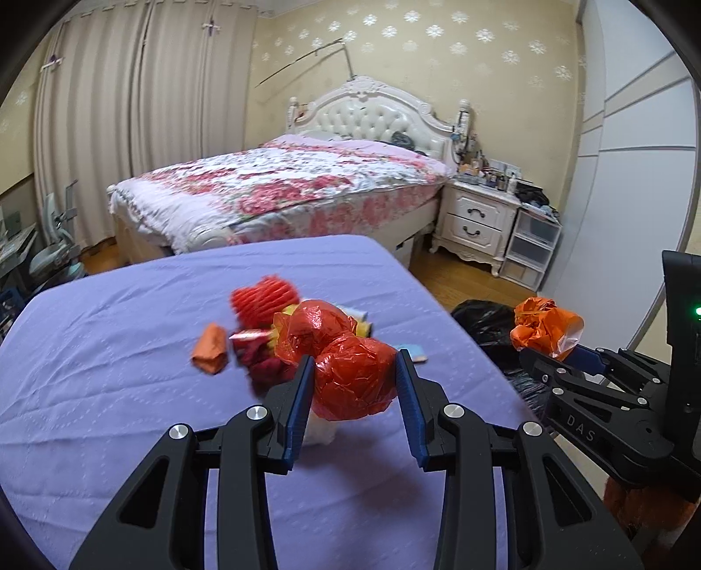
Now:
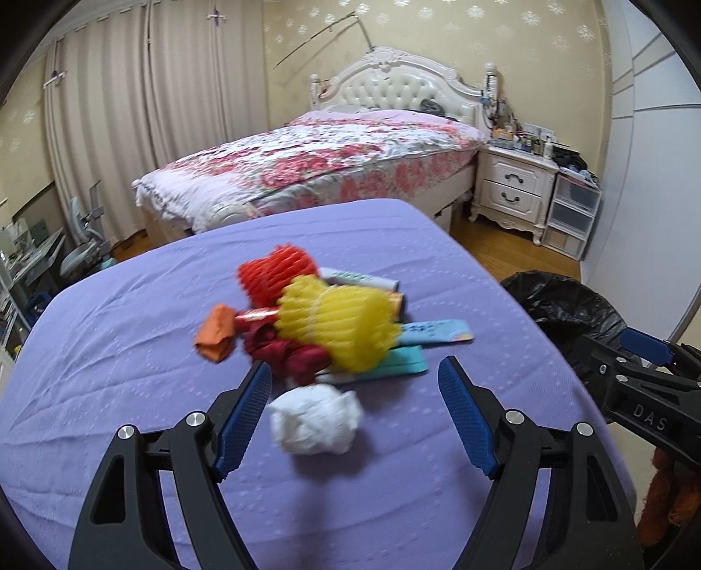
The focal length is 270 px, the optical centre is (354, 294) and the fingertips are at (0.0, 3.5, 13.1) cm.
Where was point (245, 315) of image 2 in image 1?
[240, 335]
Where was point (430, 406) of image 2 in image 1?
[391, 411]
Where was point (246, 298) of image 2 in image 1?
[237, 320]
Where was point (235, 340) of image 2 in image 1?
[228, 355]
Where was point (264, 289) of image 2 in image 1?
[255, 314]
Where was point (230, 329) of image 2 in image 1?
[224, 346]
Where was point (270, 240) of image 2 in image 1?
[253, 268]
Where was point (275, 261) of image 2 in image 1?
[267, 291]
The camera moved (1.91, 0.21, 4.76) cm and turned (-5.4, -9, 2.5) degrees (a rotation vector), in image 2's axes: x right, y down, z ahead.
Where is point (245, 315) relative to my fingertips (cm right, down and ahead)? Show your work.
In image 1: (240, 335)
Lens distortion: small
With the camera's turn undone = (240, 335) rotated by (5.4, 9, -2.5) degrees = (289, 312)
Disparity in x = 289 - 245 = 44 px
Pixels from centre = 289 - 354 = -65 px
Depth = (focal length · move right - pixels from centre · move ahead) / disparity = (270 · 1.91 - (-65) · 4.76) / 44 = (515.7 - (-309.4)) / 44 = 825.1 / 44 = 18.8 cm
Right of the camera ≈ -8.1 cm
Down from the camera ≈ 1.5 cm
Offset = (right, down, depth) - fingertips = (-8.1, 1.5, 18.8) - (0.0, 3.5, 13.1) = (-8.1, -2.0, 5.7) cm
Would the fingertips close on that exact spot? no
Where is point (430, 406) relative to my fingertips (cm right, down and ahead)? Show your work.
In image 1: (391, 411)
Lens distortion: small
With the camera's turn undone = (391, 411) rotated by (5.4, 9, -2.5) degrees = (438, 383)
Disparity in y = 383 - 406 = -23 px
Pixels from centre = 383 - 294 = 89 px
Depth = (focal length · move down - pixels from centre · move ahead) / disparity = (270 · 0.21 - 89 · 4.76) / (-23) = (56.7 - 423.64) / (-23) = -366.94 / (-23) = 16.0 cm
Right of the camera ≈ 5.0 cm
Down from the camera ≈ 7.3 cm
Offset = (right, down, depth) - fingertips = (5.0, 7.3, 16.0) - (0.0, 3.5, 13.1) = (5.0, 3.8, 2.9) cm
Would the fingertips close on that exact spot? no
